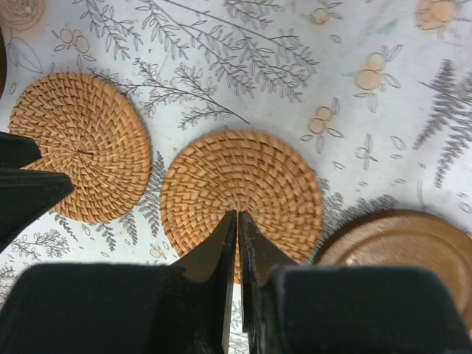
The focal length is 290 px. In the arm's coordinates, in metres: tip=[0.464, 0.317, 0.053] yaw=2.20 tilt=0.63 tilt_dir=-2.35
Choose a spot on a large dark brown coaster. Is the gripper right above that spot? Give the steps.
Large dark brown coaster: at (392, 237)
Going straight down, the gripper lands at: (244, 196)
Gap right in the picture ≈ 0.091 m
Gap up in the picture ≈ -0.023 m
Picture right, in the arm's axes = (cos(yaw), sin(yaw)) = (cos(2.20), sin(2.20)) = (-0.589, 0.808)
Picture up, in the arm's axes = (-sin(yaw), cos(yaw)) = (-0.808, -0.589)
Move = gap right * picture right + gap up * picture up = 0.091 * (-0.589, 0.808) + (-0.023) * (-0.808, -0.589) = (-0.035, 0.087) m
Target = tip + move = (0.464, 0.317) + (-0.035, 0.087) = (0.429, 0.404) m
Distance to move = sqrt((-0.035)^2 + 0.087^2) = 0.094 m
Lined up (within 0.02 m)? 0.094 >= 0.02, so no
